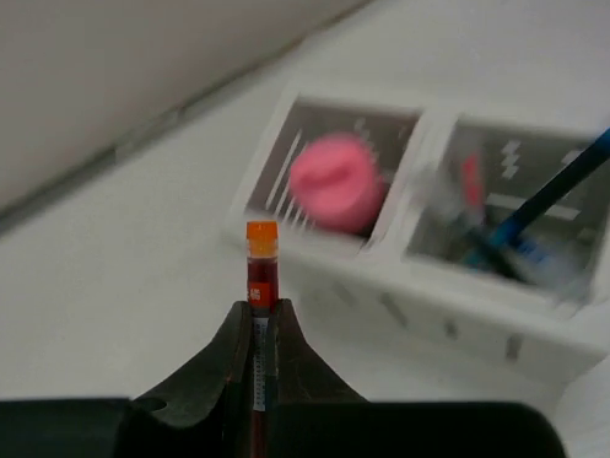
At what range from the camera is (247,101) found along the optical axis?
0.480 meters

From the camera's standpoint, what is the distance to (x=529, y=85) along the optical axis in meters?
0.379

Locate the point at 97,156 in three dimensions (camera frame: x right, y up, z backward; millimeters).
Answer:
(-232, 81, -535)

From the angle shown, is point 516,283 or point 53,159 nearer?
point 516,283

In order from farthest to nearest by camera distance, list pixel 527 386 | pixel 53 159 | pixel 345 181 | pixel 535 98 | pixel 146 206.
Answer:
pixel 53 159, pixel 146 206, pixel 535 98, pixel 527 386, pixel 345 181

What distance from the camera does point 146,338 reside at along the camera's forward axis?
406mm

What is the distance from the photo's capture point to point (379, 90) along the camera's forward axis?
0.263 m

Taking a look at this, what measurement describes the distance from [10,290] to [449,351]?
43.9cm

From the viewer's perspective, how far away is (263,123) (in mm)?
460

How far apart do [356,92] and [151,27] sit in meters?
0.274

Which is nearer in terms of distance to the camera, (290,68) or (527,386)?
(527,386)

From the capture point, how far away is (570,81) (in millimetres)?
369

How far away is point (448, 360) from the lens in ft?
1.039

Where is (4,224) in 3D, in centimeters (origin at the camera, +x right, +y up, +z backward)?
(-34.7, 0.6, -54.2)

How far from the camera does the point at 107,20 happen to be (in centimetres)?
43.1

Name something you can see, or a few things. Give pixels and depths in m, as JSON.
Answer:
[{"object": "white organizer", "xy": [465, 318], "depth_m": 0.210}, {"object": "orange-capped pen", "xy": [262, 251], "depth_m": 0.138}]

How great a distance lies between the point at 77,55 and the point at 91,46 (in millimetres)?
16

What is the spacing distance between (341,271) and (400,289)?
0.029 meters
